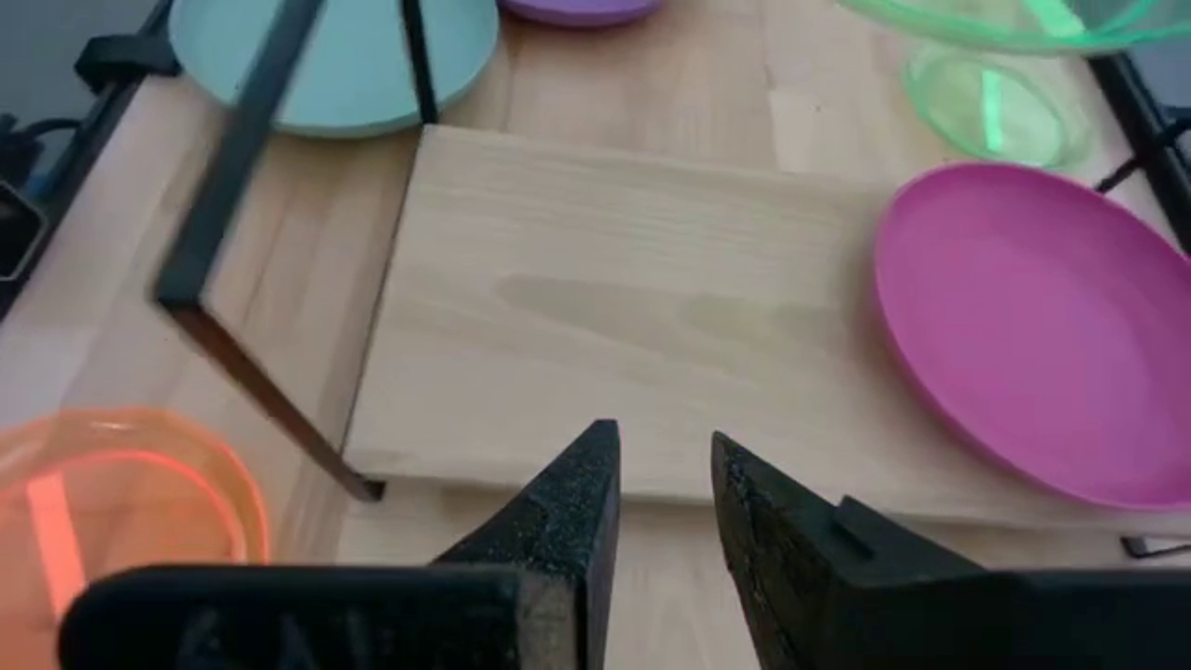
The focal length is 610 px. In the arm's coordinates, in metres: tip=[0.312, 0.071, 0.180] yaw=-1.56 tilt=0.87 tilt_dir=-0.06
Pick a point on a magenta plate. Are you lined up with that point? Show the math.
Magenta plate: at (1035, 287)
Spot straight below the gripper: (587, 580)
Offset right in the picture ≈ 0.234 m
Offset up in the picture ≈ 0.142 m
Picture right, in the arm's axes = (cos(yaw), sin(yaw)) = (cos(-1.56), sin(-1.56)) = (0.011, -1.000)
Picture up, in the arm's axes = (-sin(yaw), cos(yaw)) = (1.000, 0.011)
Move = offset right · picture right + offset up · picture up = 0.234 · (0.011, -1.000) + 0.142 · (1.000, 0.011) = (0.145, -0.232) m
New position = tip + move = (0.312, 0.071) + (0.145, -0.232) = (0.457, -0.161) m
Length of the move = √(0.145² + (-0.232)²) = 0.274 m
Lined up (within 0.02 m)? 0.274 ≥ 0.02, so no
